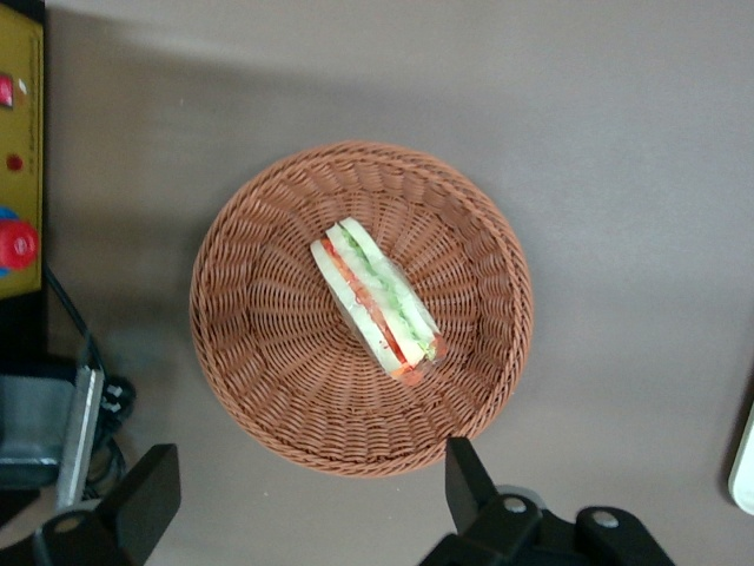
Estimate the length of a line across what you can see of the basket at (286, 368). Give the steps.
Physical size: about 28.9 cm
Edges: (222, 401), (501, 215)
Size in pixels = sqrt((501 - 222)^2 + (401 - 215)^2) = 335 px
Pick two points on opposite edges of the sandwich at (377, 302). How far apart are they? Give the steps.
Physical size: about 4.9 cm
Edges: (352, 320), (406, 282)
Size in pixels = sqrt((406 - 352)^2 + (320 - 282)^2) = 66 px
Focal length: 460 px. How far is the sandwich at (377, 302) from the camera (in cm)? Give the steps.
Distance = focal length * physical size / size in pixels = 460 * 4.9 / 66 = 34.2 cm
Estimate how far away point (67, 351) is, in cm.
46.0
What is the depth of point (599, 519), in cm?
9.9
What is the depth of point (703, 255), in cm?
42.3
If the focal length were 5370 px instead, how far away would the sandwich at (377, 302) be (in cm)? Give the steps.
Distance = focal length * physical size / size in pixels = 5370 * 4.9 / 66 = 398.7 cm
